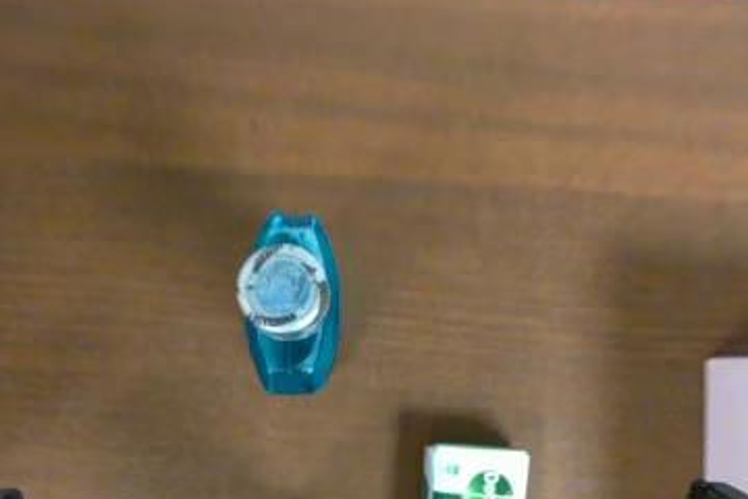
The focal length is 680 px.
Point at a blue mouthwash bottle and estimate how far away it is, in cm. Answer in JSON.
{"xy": [289, 300], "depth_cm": 23.4}
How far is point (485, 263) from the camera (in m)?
0.42
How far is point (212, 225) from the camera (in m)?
0.41
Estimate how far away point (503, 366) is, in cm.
41.0
